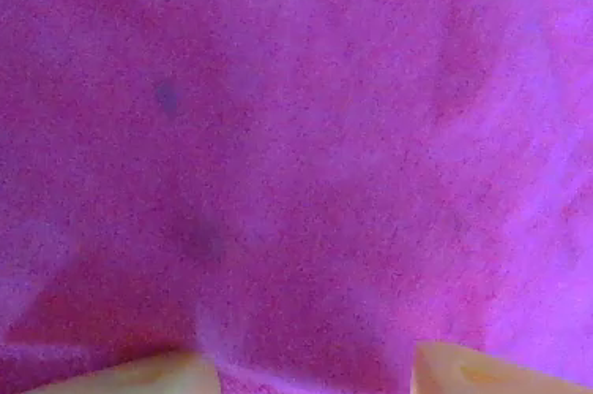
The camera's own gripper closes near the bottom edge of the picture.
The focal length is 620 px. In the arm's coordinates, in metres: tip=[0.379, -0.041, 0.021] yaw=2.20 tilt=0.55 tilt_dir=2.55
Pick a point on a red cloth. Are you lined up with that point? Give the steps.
Red cloth: pixel (290, 81)
Where the gripper would land: (290, 359)
Error right in the image ≈ 0.000 m
Error up in the image ≈ 0.044 m
Image right, in the arm's axes = (cos(yaw), sin(yaw)) = (cos(2.20), sin(2.20)) = (-0.589, 0.808)
Image up, in the arm's axes = (-sin(yaw), cos(yaw)) = (-0.808, -0.589)
Move = error right × image right + error up × image up = 0.000 × (-0.589, 0.808) + 0.044 × (-0.808, -0.589) = (-0.036, -0.026) m
Target = tip + move = (0.379, -0.041) + (-0.036, -0.026) = (0.343, -0.067) m
Length of the move = √((-0.036)² + (-0.026)²) = 0.044 m
Lined up (within 0.02 m)? 0.044 ≥ 0.02, so no
